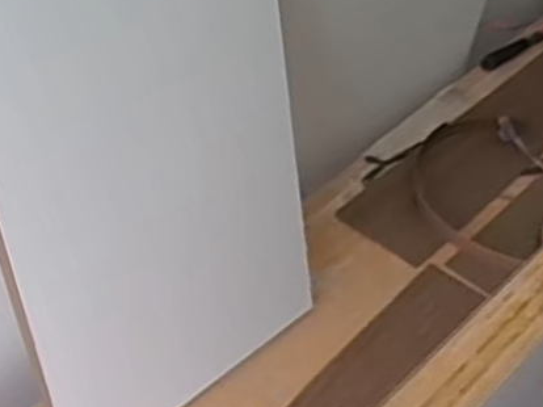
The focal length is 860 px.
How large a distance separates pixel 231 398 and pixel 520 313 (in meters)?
0.616

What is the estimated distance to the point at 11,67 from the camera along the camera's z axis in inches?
24.82

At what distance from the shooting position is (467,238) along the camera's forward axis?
1088 millimetres

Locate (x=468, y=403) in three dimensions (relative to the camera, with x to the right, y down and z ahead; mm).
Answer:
(61, 63, 284)

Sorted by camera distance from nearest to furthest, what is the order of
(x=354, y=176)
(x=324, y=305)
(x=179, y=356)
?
(x=179, y=356) → (x=324, y=305) → (x=354, y=176)

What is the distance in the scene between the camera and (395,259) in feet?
3.519

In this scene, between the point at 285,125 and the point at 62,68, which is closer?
the point at 62,68

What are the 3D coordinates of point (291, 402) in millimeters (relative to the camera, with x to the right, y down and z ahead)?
(19, 204, 900)

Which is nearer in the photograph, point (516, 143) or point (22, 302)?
point (22, 302)

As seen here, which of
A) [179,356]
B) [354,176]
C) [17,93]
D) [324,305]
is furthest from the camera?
[354,176]

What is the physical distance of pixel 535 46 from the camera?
1.452 m

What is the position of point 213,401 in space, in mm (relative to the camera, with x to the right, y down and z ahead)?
(-60, 201, 884)

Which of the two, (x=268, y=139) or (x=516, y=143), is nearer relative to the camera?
(x=268, y=139)

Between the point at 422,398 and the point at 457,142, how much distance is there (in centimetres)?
100.7

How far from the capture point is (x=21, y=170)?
26.11 inches

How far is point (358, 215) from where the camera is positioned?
1118mm

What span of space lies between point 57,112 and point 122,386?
27.5cm

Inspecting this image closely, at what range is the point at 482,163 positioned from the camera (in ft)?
4.016

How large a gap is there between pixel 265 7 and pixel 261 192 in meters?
0.184

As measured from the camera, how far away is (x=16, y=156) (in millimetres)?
656

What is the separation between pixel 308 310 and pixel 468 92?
537mm

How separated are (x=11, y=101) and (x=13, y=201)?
80mm

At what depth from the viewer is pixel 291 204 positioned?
2.987 feet
